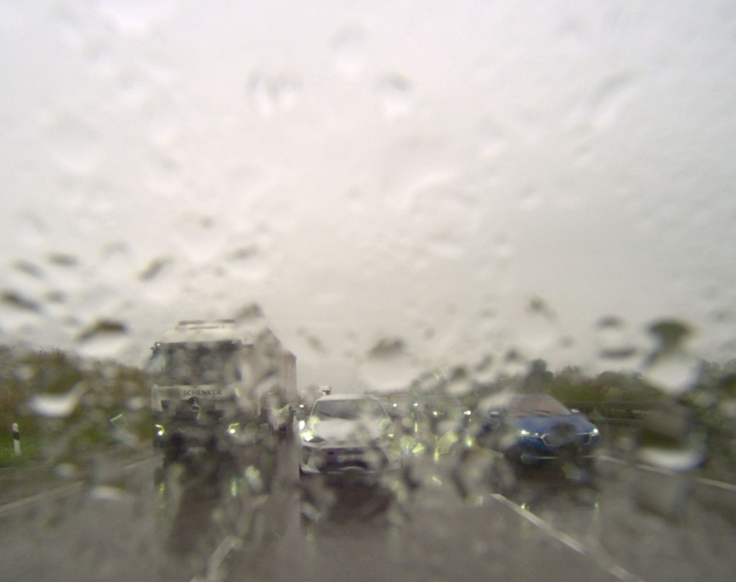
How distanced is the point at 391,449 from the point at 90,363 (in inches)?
1194

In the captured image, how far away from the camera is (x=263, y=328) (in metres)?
15.8

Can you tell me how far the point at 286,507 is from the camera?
702cm

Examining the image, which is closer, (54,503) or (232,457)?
(54,503)

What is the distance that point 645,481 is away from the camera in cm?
884

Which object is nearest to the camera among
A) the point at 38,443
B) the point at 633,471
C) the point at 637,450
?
the point at 633,471

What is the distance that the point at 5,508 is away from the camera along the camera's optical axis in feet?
24.0

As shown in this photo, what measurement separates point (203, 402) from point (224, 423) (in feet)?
2.44

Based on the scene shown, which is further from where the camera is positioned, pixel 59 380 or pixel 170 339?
pixel 59 380

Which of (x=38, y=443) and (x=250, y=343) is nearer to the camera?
(x=250, y=343)

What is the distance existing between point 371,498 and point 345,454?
0.84 metres

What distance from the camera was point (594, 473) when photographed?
9711 millimetres

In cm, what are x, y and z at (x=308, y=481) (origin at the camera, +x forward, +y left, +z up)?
(784, 101, -313)

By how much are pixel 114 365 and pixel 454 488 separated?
112ft

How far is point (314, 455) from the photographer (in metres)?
7.87

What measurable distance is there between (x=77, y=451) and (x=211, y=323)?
6181 mm

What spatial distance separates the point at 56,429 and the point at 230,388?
12.6 m

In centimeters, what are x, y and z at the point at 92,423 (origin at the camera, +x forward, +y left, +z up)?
(2245, 1331, -620)

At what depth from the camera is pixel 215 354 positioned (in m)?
12.7

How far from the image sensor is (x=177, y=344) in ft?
41.9

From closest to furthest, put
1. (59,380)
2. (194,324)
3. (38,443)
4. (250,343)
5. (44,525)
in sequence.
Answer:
(44,525)
(250,343)
(194,324)
(38,443)
(59,380)

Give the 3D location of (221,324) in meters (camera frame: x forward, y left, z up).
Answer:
(15.43, 4.60, -1.06)

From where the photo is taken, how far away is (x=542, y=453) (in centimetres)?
963
